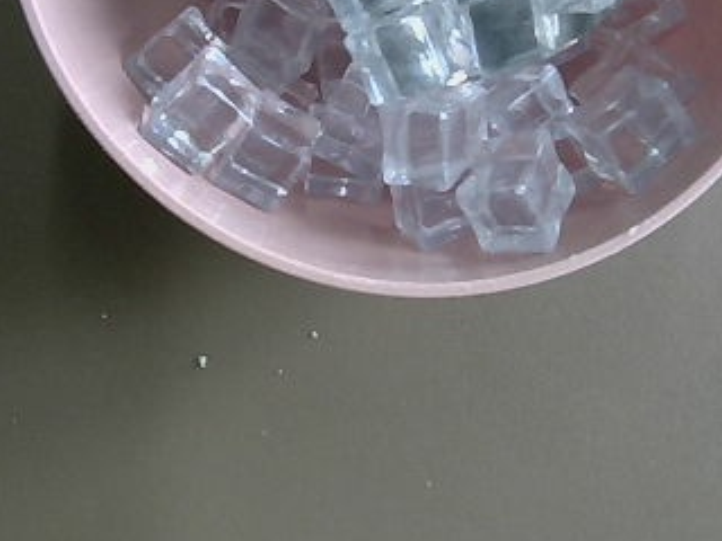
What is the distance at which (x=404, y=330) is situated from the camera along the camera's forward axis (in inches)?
13.57

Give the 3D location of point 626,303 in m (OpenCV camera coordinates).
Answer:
(0.088, 0.011, 0.349)

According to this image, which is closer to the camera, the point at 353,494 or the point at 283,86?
the point at 283,86

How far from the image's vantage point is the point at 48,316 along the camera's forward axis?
337 millimetres

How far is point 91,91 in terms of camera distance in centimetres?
24.8

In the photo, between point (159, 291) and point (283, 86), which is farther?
point (159, 291)

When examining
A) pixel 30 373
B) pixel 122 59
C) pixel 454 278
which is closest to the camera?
pixel 454 278

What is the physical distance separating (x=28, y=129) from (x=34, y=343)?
0.070 meters

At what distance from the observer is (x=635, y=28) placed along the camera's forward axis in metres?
0.300

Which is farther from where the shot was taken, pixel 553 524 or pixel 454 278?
pixel 553 524

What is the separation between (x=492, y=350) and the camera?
1.137 ft

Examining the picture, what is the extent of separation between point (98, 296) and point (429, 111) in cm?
13.5

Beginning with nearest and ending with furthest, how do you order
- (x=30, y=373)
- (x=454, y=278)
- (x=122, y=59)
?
1. (x=454, y=278)
2. (x=122, y=59)
3. (x=30, y=373)

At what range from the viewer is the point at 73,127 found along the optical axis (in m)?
0.335

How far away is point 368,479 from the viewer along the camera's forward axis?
34.6 centimetres

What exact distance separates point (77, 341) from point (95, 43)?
113 mm

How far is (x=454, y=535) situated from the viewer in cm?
34.9

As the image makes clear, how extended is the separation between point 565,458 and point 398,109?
145 millimetres

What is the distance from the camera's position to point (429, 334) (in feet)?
1.132

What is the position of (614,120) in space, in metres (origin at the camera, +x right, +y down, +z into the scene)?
(0.065, -0.039, 0.269)

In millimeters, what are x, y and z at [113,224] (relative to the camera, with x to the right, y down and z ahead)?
(-80, -15, 337)

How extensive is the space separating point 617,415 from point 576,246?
0.377ft

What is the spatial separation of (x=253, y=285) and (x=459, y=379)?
74mm
